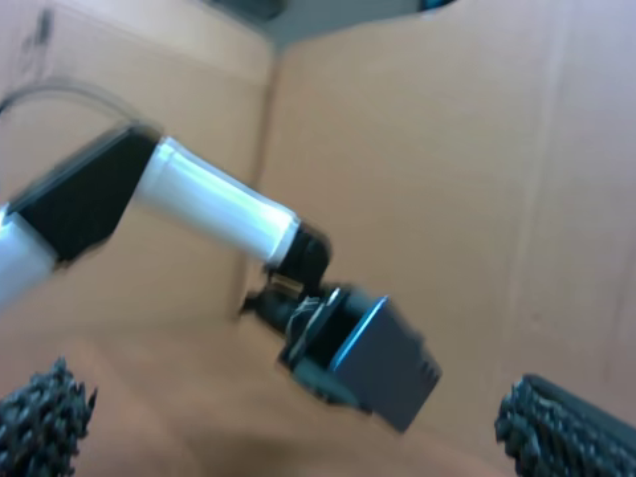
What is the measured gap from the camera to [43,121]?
82.6 cm

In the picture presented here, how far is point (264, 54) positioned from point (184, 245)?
1.774 ft

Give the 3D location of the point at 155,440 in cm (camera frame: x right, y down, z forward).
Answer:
(-22.9, 28.5, 59.8)

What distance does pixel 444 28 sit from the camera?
30.35 inches

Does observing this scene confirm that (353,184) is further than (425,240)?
Yes

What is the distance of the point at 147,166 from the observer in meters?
0.369

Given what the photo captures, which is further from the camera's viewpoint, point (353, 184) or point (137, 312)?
point (137, 312)

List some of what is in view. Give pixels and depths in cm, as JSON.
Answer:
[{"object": "phone", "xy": [362, 350], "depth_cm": 35.8}]

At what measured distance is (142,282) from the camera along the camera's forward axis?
3.356 ft

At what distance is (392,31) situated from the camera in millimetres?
853

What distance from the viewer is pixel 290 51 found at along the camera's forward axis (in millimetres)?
1080

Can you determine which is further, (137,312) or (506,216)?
(137,312)

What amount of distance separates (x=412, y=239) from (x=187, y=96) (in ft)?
2.066

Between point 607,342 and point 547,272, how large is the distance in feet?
0.374

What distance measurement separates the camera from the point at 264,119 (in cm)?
113.8

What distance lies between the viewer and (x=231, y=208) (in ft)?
1.405

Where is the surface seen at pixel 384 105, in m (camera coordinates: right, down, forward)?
(0.132, -0.263, 0.853)

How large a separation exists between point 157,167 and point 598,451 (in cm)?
37.1
